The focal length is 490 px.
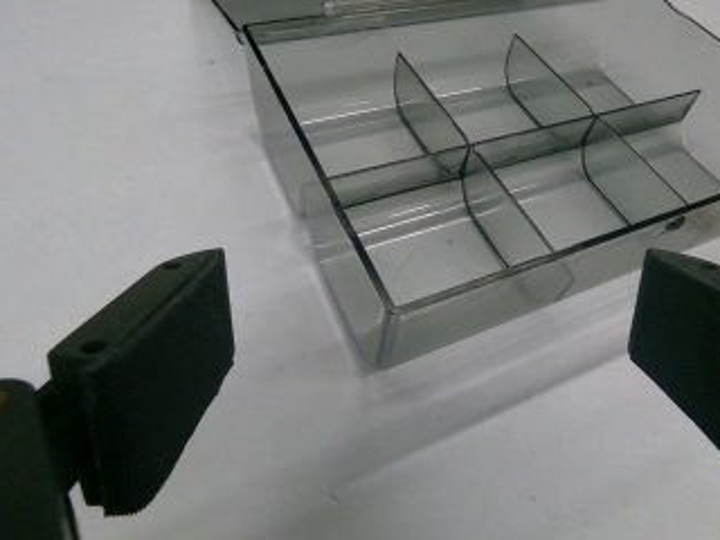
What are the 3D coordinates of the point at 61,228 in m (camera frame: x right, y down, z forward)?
(-0.100, -0.014, 0.173)

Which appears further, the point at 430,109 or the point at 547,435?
the point at 430,109

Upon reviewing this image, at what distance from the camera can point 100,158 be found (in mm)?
193

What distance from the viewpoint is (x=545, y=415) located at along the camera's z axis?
0.14m

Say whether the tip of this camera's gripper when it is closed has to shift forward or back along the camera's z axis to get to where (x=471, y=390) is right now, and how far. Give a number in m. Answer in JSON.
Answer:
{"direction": "forward", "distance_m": 0.035}

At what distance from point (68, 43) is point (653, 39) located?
267 mm

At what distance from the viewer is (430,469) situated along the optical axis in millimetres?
133

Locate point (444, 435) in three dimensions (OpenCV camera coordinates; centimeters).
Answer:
(2.4, 4.7, 13.8)

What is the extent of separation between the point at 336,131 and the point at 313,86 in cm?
2.1

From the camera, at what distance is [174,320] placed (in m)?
0.08

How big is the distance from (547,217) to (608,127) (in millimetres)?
41

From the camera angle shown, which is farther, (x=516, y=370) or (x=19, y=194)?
(x=19, y=194)

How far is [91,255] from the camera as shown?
0.17 m

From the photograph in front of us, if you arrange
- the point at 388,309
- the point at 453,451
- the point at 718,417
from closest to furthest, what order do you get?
the point at 718,417, the point at 388,309, the point at 453,451

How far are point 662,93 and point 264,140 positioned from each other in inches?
7.20

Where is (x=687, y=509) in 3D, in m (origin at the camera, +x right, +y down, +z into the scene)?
(0.091, 0.067, 0.128)

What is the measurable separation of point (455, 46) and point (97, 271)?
169 mm

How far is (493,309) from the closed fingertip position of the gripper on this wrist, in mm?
29

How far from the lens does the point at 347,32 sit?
0.619 ft

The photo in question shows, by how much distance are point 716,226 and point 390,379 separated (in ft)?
0.40

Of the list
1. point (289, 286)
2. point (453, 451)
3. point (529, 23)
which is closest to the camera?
point (453, 451)

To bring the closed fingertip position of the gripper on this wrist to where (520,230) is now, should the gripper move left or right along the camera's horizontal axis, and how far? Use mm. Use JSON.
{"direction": "right", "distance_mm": 33}

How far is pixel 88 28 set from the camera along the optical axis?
0.24m

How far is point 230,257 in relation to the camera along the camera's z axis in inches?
6.69

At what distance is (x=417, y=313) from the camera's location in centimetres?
11.1

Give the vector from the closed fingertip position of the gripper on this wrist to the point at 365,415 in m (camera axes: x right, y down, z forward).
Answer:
(-0.017, 0.040, 0.031)

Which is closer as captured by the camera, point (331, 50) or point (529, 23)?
point (331, 50)
